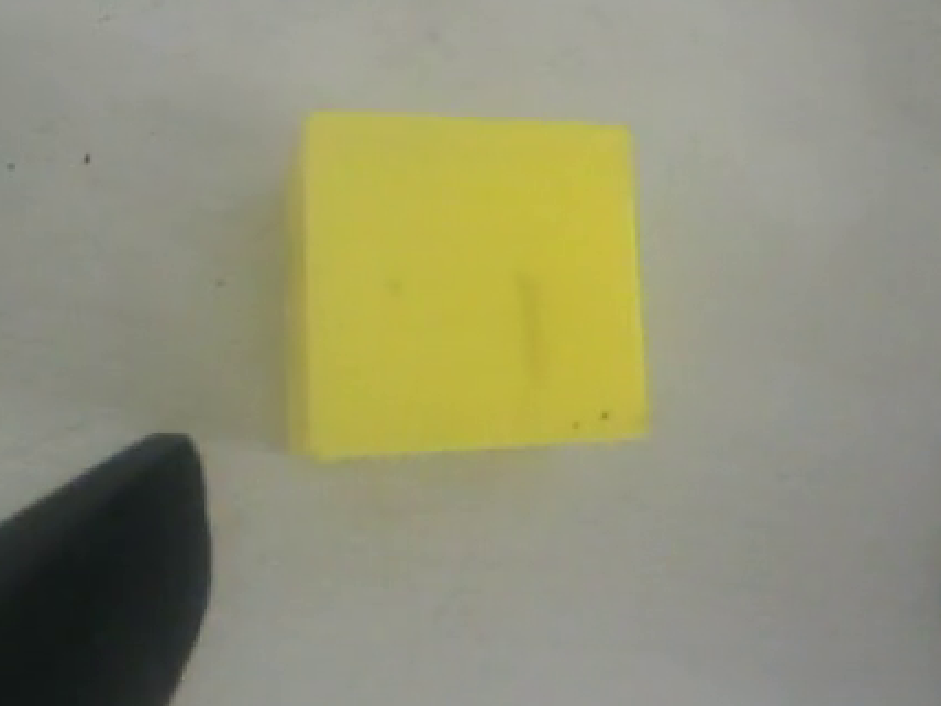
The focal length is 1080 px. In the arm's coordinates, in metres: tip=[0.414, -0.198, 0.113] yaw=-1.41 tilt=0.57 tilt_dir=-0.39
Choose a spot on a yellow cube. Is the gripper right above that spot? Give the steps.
Yellow cube: pixel (465, 284)
Spot straight below the gripper: (440, 492)
Error right in the picture ≈ -0.006 m (measured parallel to the ground, though from here the point appears right of the landing spot)
Error up in the picture ≈ 0.038 m
Picture right, in the arm's axes = (cos(yaw), sin(yaw)) = (cos(-1.41), sin(-1.41)) = (0.160, -0.987)
Picture up, in the arm's axes = (-sin(yaw), cos(yaw)) = (0.987, 0.160)
Move = error right × picture right + error up × picture up = -0.006 × (0.160, -0.987) + 0.038 × (0.987, 0.160) = (0.037, 0.012) m
Target = tip + move = (0.414, -0.198) + (0.037, 0.012) = (0.451, -0.186) m
Length of the move = √(0.037² + 0.012²) = 0.039 m
Lined up (within 0.02 m)? 0.039 ≥ 0.02, so no
